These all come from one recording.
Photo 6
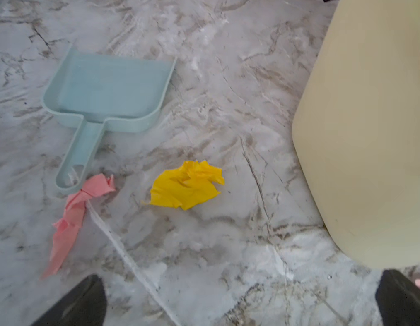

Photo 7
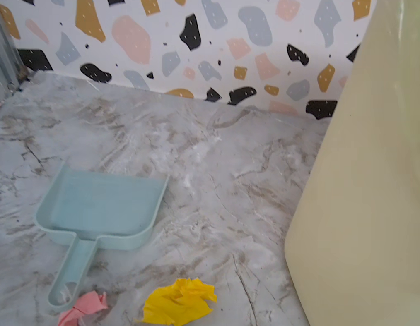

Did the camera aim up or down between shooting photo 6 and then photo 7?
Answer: Up.
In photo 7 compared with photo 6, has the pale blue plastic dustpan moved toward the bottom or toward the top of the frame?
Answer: Toward the bottom.
